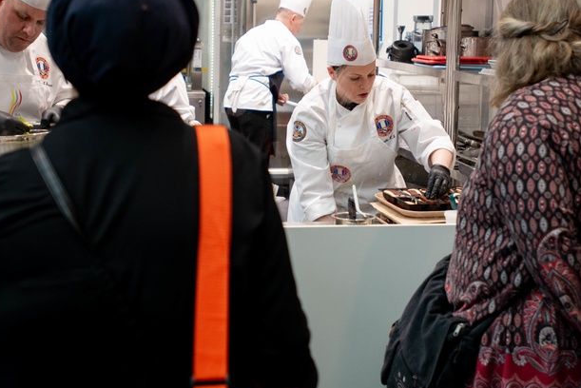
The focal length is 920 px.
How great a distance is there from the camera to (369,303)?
8.42 ft

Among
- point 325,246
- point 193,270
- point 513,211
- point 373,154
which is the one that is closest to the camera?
point 193,270

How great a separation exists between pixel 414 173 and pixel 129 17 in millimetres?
3167

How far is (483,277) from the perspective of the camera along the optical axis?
1822mm

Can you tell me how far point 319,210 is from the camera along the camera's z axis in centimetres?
302

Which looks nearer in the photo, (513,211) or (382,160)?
(513,211)

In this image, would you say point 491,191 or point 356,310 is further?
point 356,310

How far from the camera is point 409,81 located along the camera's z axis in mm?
4976

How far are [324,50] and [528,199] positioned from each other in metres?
5.36

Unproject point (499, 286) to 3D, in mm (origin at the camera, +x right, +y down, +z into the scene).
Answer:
(406, 180, 1807)

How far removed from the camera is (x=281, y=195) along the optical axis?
430 cm

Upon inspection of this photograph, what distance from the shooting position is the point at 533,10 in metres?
1.80

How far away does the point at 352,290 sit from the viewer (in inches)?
101

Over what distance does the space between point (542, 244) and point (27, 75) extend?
1825 millimetres

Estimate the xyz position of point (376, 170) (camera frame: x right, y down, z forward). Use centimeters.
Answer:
(31, -8, 335)

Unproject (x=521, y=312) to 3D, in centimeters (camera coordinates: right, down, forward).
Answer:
(44, 23, 180)

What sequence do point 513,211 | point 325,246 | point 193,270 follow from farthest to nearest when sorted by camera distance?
point 325,246, point 513,211, point 193,270

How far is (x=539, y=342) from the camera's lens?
178cm

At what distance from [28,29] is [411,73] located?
2.23 m

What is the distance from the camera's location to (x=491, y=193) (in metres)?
1.76

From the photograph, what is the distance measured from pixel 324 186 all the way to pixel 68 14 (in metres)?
2.07

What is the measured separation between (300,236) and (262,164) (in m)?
1.27
